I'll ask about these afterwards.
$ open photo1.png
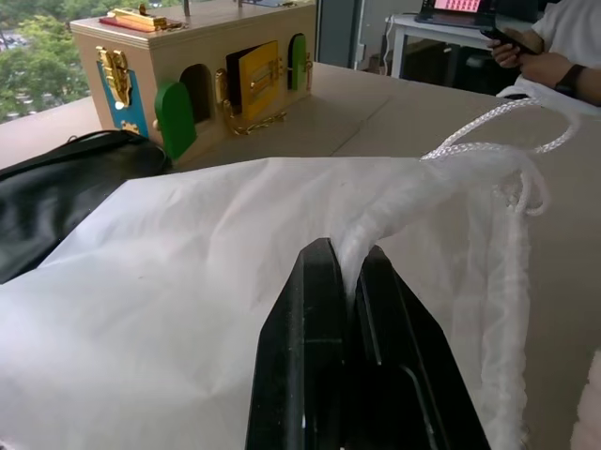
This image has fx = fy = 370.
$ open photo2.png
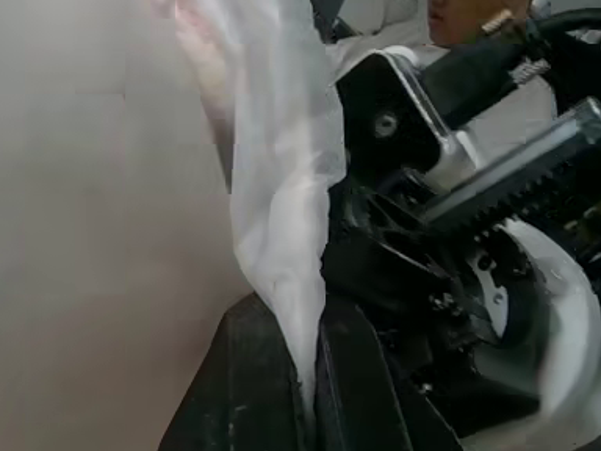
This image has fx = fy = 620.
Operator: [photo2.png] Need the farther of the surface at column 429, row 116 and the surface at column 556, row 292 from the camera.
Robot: It's the surface at column 556, row 292.
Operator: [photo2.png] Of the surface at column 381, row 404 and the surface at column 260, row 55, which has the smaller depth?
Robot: That would be the surface at column 381, row 404.
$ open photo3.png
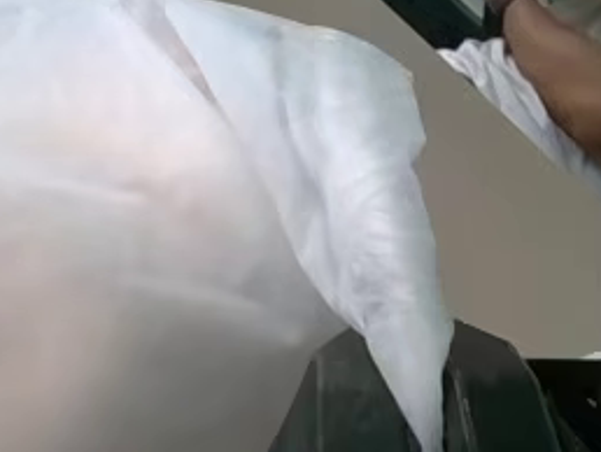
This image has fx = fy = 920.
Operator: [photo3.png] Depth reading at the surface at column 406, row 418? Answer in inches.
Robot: Looks like 2.8 inches.
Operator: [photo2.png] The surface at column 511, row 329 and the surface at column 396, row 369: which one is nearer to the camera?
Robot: The surface at column 396, row 369 sits closer.
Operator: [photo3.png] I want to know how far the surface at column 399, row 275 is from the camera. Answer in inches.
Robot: About 3.2 inches from the camera.
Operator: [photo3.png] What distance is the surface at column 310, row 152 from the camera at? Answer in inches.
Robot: About 4.0 inches.
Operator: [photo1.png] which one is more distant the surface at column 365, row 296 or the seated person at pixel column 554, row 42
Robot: The seated person at pixel column 554, row 42, by depth.
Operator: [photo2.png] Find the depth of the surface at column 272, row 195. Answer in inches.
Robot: It's roughly 3.6 inches from the lens.
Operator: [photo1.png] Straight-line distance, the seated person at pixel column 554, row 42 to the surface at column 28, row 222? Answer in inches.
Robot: Straight line: 49.1 inches.
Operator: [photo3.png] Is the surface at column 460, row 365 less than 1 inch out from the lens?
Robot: No.
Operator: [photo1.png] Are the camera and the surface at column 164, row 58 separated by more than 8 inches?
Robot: Yes.
